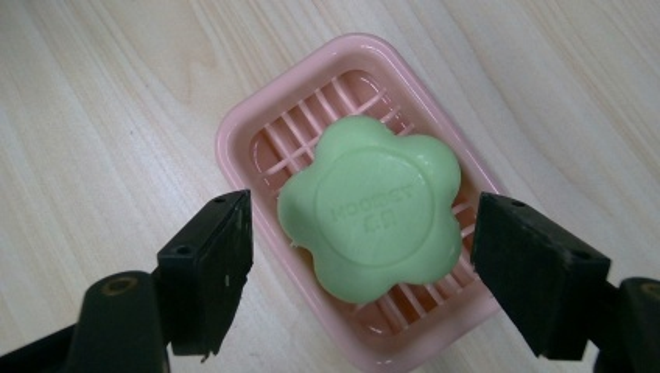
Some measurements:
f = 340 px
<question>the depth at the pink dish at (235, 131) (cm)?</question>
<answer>13.4 centimetres</answer>
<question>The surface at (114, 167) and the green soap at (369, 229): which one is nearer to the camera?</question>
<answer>the green soap at (369, 229)</answer>
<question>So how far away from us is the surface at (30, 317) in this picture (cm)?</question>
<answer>16.7 centimetres</answer>
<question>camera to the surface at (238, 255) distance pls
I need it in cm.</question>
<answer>8.1 centimetres</answer>
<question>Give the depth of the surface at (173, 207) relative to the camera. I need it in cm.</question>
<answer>16.7 centimetres</answer>
